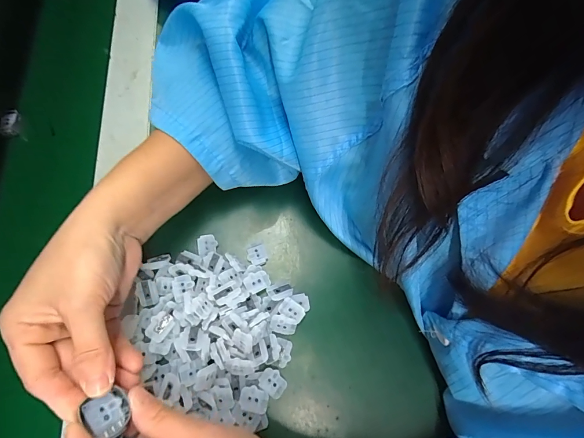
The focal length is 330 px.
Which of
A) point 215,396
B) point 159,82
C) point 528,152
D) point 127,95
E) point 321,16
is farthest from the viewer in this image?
point 127,95

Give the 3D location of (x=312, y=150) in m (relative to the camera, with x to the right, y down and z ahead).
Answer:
(0.016, -0.053, 0.260)

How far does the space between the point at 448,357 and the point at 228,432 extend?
149mm

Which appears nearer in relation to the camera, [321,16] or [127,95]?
[321,16]

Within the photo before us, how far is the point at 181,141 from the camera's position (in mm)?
255

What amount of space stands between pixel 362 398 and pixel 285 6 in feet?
1.005

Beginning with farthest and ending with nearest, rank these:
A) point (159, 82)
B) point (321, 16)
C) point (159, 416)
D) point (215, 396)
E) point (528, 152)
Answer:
point (159, 82)
point (215, 396)
point (321, 16)
point (159, 416)
point (528, 152)

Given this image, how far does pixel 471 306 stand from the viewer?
20.1 cm

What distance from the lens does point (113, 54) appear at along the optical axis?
0.377 metres

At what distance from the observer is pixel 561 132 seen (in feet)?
0.532

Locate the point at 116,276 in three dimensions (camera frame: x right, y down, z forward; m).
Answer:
(-0.111, 0.036, 0.212)

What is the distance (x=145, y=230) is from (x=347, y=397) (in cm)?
20.5

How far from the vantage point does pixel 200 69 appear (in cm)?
26.9

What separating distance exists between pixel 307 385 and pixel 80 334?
0.556ft

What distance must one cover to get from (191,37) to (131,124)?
0.414ft

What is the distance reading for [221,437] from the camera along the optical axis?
19.1 cm

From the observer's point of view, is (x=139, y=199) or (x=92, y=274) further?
(x=139, y=199)

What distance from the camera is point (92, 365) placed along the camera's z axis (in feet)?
0.633

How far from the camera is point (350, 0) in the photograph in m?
0.212

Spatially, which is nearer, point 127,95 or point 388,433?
point 388,433

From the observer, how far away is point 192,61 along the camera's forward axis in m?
0.270

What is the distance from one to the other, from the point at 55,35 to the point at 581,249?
102.2 cm

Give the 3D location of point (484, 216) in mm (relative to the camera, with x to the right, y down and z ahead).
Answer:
(114, -2, 198)
